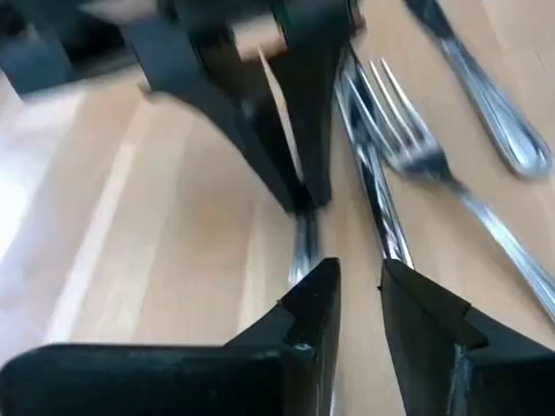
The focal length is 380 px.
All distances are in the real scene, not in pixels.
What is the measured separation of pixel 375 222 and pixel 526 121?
0.09 metres

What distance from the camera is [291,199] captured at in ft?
0.55

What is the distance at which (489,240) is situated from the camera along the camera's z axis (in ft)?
0.48

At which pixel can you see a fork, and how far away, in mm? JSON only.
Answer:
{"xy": [404, 127], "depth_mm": 189}

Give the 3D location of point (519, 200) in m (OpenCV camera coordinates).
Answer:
(0.106, -0.003, 0.154)

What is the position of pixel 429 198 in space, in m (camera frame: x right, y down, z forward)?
(0.069, -0.004, 0.164)

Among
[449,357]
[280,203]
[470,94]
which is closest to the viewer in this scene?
[449,357]

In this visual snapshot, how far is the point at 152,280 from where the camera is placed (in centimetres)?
18.0

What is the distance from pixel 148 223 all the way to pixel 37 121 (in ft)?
0.46

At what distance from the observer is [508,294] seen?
134 mm

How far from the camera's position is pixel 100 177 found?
22.8 cm

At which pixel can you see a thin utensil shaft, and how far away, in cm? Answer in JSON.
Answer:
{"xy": [374, 197], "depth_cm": 17.0}

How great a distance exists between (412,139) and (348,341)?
104 millimetres

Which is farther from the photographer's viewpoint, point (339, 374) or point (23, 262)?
point (23, 262)

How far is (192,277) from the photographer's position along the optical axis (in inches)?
6.91

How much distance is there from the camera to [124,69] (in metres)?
0.15

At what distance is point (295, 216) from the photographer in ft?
0.58

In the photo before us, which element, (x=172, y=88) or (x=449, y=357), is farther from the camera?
(x=172, y=88)

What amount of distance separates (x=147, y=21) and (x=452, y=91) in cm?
15.4
